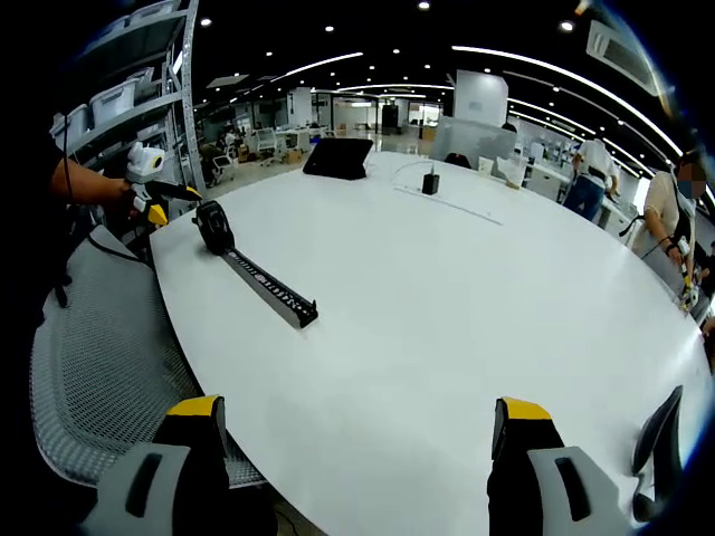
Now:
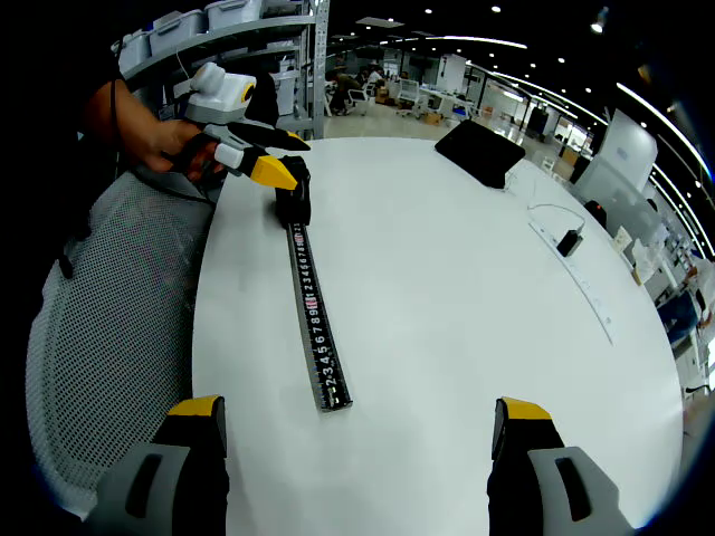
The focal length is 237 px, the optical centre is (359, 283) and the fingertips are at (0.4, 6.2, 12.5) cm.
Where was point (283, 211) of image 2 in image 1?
[213, 243]
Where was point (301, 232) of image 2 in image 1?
[232, 251]
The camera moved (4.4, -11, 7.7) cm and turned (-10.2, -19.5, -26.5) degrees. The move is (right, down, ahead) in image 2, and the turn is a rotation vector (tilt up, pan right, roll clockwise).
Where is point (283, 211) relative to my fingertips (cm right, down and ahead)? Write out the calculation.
Same point in image 1: (213, 243)
Lens distortion: too large to triangulate
Depth ≈ 29.8 cm
Right of the camera ≈ -10.4 cm
Down from the camera ≈ -9.7 cm
Offset = (right, down, depth) - fingertips = (-10.4, -9.7, 29.8) - (0.4, 6.2, 12.5) = (-10.8, -15.9, 17.3) cm
If I closed now, would that point be between the fingertips? no
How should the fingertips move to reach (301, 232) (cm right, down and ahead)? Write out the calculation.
Same point in image 1: (232, 251)
Lens distortion: too large to triangulate
Depth ≈ 29.0 cm
Right of the camera ≈ -7.5 cm
Down from the camera ≈ -6.4 cm
Offset = (right, down, depth) - fingertips = (-7.5, -6.4, 29.0) - (0.4, 6.2, 12.5) = (-7.9, -12.6, 16.5) cm
If I closed now, would that point be between the fingertips? no
